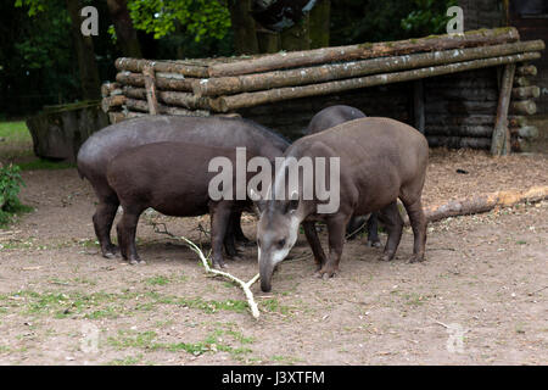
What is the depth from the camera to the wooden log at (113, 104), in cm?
1094.5
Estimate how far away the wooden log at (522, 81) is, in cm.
1255.5
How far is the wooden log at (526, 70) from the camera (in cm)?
1250.8
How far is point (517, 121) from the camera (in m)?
12.672
